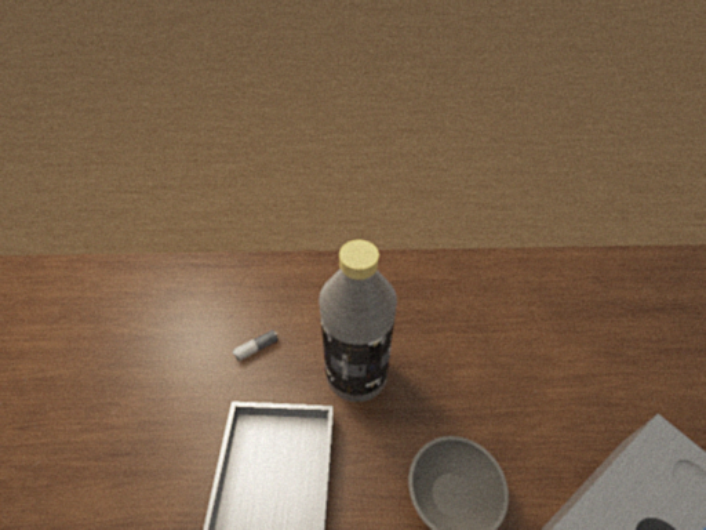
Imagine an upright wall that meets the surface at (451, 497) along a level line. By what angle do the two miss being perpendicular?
~0 deg

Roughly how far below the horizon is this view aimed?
~49 deg

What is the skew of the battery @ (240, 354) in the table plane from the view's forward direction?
~57 deg

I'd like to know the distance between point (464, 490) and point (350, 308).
~0.208 meters

